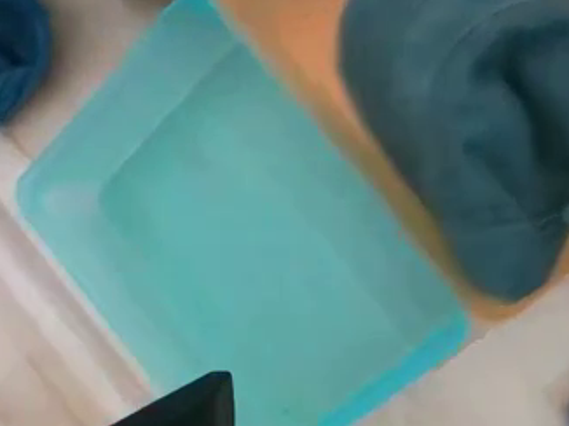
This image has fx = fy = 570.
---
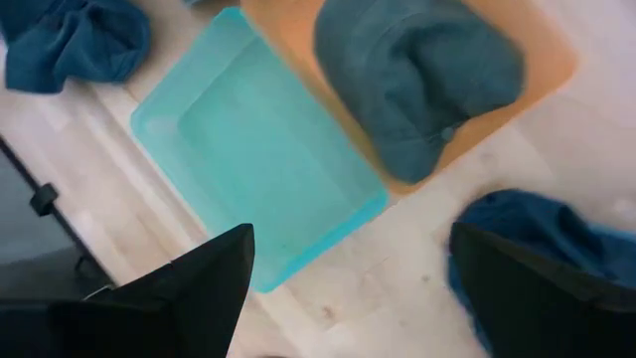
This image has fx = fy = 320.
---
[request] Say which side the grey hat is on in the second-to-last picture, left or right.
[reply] right
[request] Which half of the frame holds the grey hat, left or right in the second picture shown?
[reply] right
